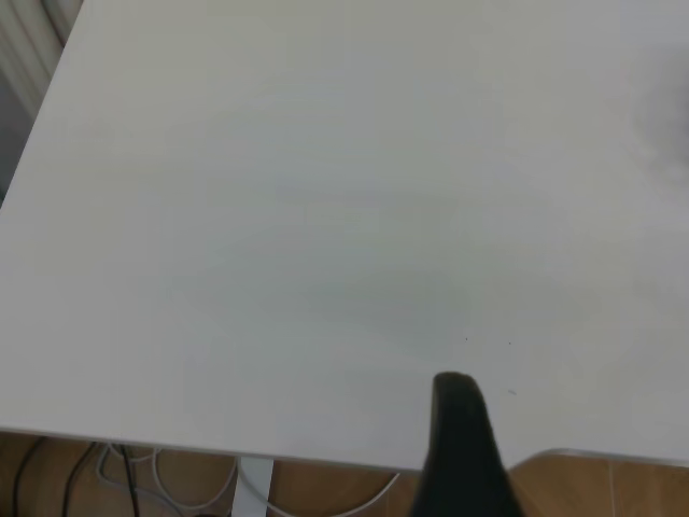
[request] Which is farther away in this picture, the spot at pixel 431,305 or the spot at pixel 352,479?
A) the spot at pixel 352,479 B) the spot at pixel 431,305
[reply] A) the spot at pixel 352,479
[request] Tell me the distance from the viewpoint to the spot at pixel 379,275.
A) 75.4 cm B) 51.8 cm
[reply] B) 51.8 cm
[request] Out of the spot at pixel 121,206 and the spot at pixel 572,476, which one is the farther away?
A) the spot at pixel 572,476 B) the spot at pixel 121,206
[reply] A) the spot at pixel 572,476
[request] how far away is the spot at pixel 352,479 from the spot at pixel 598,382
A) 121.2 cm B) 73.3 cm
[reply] B) 73.3 cm
